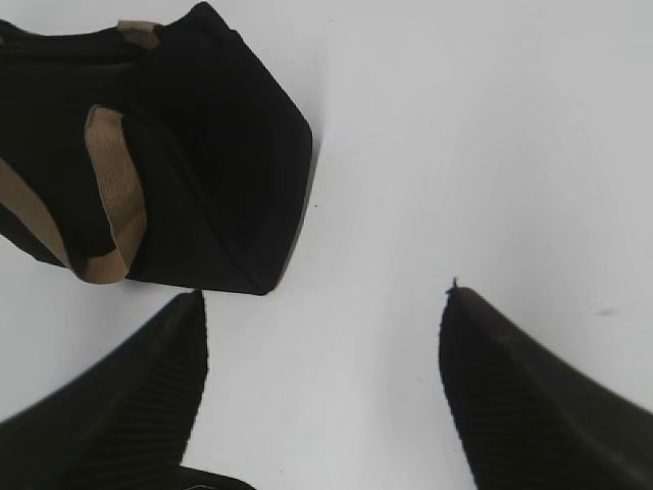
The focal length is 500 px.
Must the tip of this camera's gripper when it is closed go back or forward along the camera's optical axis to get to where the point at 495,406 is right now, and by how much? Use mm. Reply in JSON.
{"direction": "back", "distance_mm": 32}

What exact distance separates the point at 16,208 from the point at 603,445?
1.236ft

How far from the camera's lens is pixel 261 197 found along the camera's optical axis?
1.229 feet

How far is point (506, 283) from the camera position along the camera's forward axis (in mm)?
391

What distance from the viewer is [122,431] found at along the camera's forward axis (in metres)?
0.074

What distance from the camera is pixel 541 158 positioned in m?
0.421

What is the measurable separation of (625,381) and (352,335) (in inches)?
7.72

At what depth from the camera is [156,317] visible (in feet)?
0.336

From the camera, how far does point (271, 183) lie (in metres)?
0.389

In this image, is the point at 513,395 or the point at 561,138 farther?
the point at 561,138

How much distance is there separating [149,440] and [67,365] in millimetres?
410

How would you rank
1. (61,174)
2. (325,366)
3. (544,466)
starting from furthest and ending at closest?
(325,366) → (61,174) → (544,466)

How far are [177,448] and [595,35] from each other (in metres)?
0.490

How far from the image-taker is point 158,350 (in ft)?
0.294

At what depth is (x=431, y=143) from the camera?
0.446m

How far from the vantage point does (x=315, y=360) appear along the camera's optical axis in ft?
1.306

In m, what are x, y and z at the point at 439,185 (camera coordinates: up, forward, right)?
(0.035, 0.430, 0.095)

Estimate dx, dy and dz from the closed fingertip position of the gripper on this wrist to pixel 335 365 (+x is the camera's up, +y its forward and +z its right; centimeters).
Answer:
(-8.4, 27.3, 0.6)

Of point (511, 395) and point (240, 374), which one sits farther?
point (240, 374)

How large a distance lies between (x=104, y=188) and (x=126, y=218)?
3.1 centimetres

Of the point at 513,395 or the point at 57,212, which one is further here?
the point at 57,212

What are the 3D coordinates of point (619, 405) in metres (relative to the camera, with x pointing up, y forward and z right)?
(-0.026, 0.074, 0.043)

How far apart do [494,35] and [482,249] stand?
20.9 cm

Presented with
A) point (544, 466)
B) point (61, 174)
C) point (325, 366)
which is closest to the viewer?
point (544, 466)

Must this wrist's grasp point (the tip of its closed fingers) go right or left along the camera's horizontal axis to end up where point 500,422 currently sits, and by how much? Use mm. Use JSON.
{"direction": "right", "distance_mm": 31}

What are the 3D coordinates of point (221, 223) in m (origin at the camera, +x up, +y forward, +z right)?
(0.002, 0.327, -0.070)

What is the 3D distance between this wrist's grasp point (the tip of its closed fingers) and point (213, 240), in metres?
0.223
